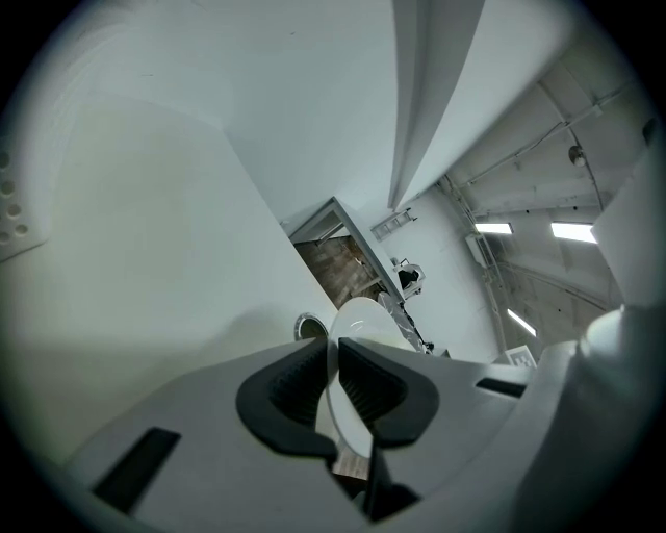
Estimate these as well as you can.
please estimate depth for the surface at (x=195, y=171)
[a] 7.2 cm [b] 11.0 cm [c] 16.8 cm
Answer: [c] 16.8 cm
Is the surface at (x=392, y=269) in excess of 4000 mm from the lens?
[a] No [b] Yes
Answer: [a] No
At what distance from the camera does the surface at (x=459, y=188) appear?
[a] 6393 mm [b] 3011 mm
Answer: [b] 3011 mm
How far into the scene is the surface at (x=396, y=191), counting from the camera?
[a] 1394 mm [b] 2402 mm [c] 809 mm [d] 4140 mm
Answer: [b] 2402 mm
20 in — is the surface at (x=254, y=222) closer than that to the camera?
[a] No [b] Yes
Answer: [b] Yes
